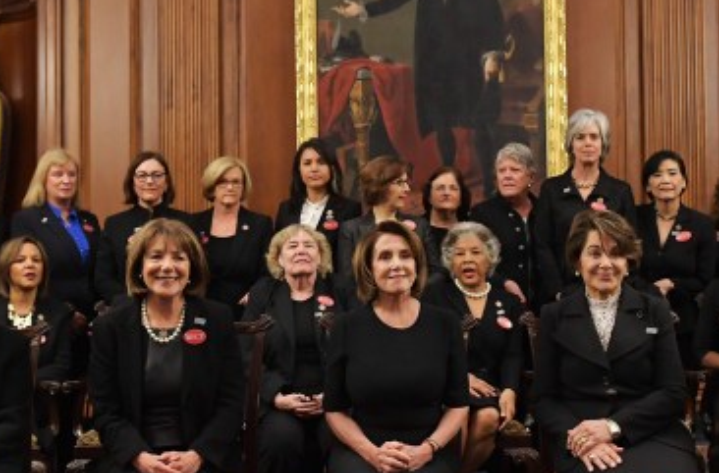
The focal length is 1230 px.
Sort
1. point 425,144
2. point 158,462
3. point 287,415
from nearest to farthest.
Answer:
point 158,462 → point 287,415 → point 425,144

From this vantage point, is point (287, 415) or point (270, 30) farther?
point (270, 30)

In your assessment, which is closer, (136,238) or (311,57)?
(136,238)

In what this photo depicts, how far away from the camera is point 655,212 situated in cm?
578

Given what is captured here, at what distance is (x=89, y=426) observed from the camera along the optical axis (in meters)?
5.41

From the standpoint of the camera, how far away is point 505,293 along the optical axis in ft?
17.0

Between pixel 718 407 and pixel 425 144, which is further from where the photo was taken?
pixel 425 144

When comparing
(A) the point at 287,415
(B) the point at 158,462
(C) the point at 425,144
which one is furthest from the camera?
(C) the point at 425,144

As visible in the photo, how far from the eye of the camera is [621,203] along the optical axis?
5.80 meters

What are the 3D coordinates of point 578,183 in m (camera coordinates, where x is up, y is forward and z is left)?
(0.26, 5.95, -1.07)

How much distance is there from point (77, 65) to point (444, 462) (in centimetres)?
445

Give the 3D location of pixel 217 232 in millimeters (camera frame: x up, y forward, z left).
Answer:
(19, 5772, 664)

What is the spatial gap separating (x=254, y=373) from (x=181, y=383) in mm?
264

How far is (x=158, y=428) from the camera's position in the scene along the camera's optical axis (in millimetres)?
4004

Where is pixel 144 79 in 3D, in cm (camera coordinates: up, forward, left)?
(95, 750, 130)

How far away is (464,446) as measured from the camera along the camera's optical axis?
4.29 m

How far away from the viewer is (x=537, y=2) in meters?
7.36

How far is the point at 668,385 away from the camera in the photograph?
3.97 meters

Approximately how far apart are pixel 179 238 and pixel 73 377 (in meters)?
1.60

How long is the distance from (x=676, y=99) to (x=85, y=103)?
11.7 ft

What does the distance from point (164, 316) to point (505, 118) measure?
146 inches

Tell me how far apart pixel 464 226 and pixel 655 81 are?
270 cm

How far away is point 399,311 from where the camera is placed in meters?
4.08
